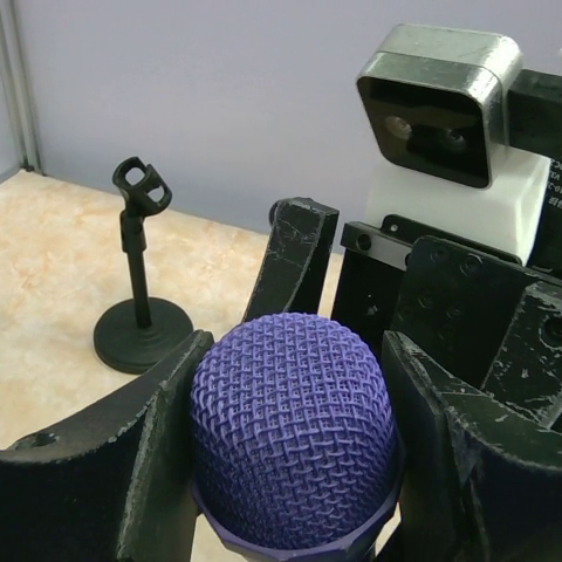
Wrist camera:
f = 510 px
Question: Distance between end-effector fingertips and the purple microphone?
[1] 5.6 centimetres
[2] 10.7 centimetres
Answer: [1] 5.6 centimetres

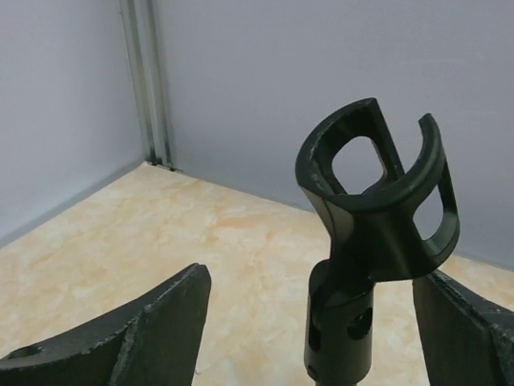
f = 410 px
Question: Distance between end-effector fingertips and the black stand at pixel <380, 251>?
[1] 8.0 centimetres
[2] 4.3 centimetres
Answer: [2] 4.3 centimetres

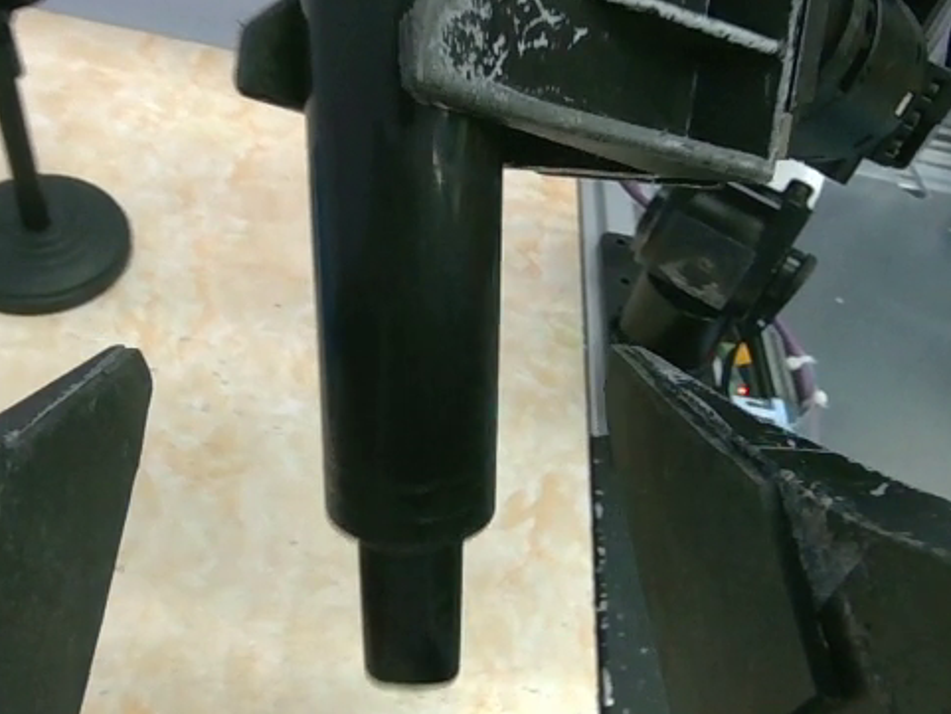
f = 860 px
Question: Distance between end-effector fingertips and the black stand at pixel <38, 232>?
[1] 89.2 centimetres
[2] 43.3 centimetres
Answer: [2] 43.3 centimetres

